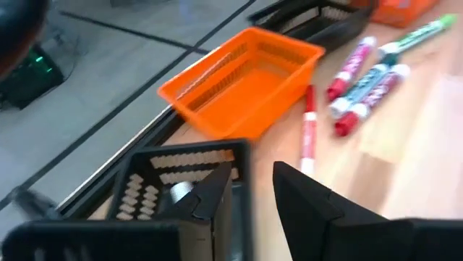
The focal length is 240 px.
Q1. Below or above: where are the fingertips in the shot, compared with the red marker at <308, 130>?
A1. Below.

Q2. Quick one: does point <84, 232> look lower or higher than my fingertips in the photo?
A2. Lower.

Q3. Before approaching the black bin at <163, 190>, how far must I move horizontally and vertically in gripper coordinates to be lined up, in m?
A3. Left by 0.079 meters, then down by 0.076 meters.

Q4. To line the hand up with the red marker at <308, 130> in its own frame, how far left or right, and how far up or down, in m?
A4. Right by 0.068 meters, then down by 0.026 meters.

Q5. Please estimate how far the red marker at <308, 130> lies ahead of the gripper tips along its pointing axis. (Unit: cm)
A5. 13.5 centimeters.

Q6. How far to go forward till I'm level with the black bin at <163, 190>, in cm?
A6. 10.0 centimeters.

